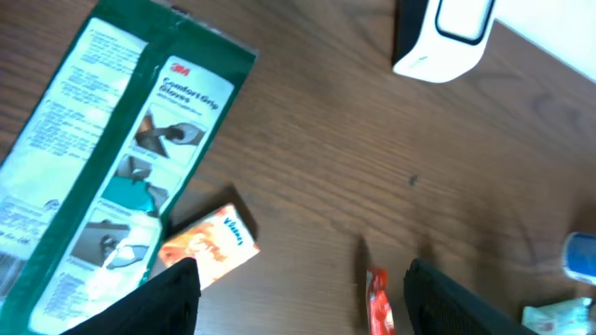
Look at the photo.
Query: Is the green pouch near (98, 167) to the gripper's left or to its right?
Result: Left for the green pouch near (98, 167).
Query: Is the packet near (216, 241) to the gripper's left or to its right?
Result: Left for the packet near (216, 241).
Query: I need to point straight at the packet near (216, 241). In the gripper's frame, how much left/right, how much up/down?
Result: Shift 71 millimetres left and 99 millimetres down.
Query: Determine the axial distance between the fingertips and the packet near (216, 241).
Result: 134 millimetres more.
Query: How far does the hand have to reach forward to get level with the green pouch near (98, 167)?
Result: 143 millimetres in the pointing direction.
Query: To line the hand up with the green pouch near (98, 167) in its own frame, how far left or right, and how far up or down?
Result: Move 160 millimetres left and 33 millimetres down.
